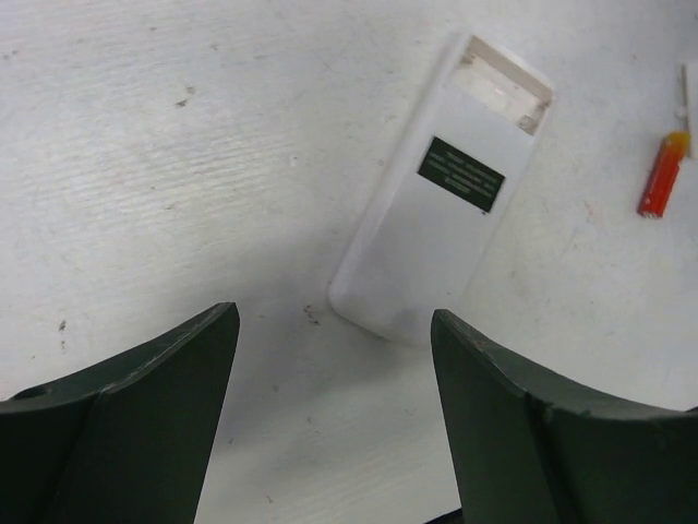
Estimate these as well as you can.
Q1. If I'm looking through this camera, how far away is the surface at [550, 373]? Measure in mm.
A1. 89 mm

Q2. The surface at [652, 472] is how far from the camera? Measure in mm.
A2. 45 mm

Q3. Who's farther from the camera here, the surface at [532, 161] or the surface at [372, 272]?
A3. the surface at [532, 161]

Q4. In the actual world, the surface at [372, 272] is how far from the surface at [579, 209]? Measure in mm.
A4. 116 mm

